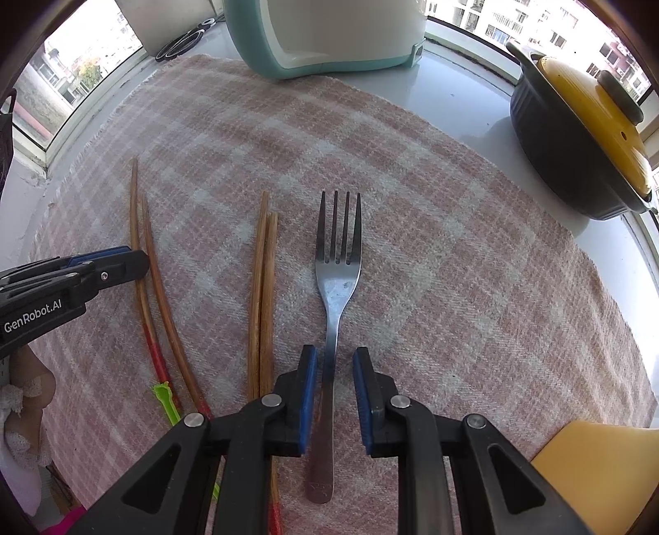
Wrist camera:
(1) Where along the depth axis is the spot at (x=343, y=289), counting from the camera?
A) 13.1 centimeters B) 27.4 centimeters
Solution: A) 13.1 centimeters
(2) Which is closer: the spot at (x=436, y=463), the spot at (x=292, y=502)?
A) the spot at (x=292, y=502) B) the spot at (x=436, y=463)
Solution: B) the spot at (x=436, y=463)
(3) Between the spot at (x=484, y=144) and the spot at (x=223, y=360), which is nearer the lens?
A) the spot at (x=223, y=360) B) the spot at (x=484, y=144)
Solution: A) the spot at (x=223, y=360)
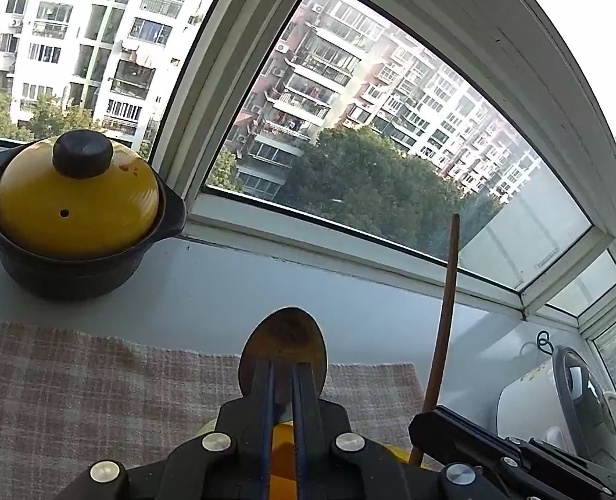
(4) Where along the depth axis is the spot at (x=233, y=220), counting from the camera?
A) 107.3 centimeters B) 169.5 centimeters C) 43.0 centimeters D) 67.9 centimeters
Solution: C) 43.0 centimeters
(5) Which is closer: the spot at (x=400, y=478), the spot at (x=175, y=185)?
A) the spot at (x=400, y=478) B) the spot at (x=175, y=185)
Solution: A) the spot at (x=400, y=478)
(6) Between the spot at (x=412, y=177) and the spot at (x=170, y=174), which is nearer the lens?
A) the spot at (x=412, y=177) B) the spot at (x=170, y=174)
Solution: B) the spot at (x=170, y=174)
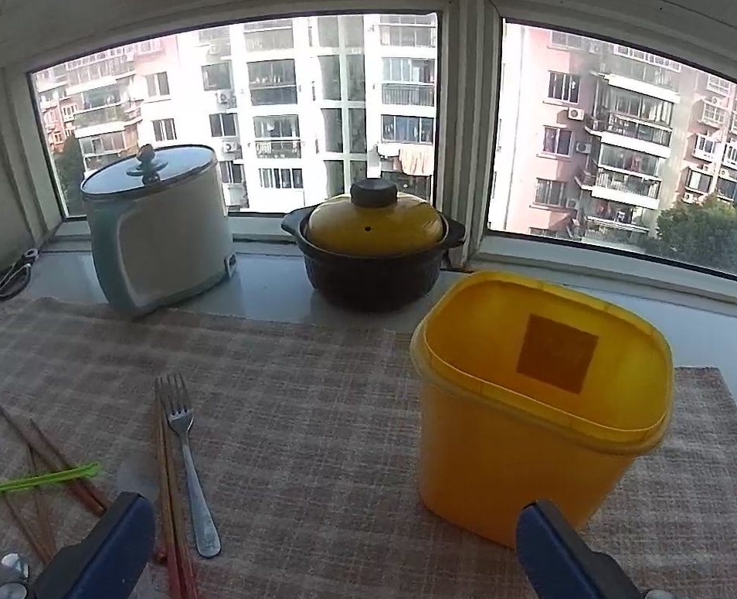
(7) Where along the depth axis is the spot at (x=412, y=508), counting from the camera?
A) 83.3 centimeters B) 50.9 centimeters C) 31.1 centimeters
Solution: C) 31.1 centimeters
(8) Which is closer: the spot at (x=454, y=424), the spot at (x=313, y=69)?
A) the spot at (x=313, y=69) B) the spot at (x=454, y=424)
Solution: B) the spot at (x=454, y=424)
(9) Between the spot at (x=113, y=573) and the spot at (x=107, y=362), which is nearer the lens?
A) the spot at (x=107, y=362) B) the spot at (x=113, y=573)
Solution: B) the spot at (x=113, y=573)
